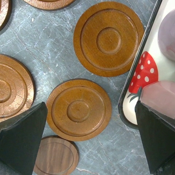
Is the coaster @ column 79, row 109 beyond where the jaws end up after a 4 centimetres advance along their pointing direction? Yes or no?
Yes
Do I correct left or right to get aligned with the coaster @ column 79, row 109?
Left
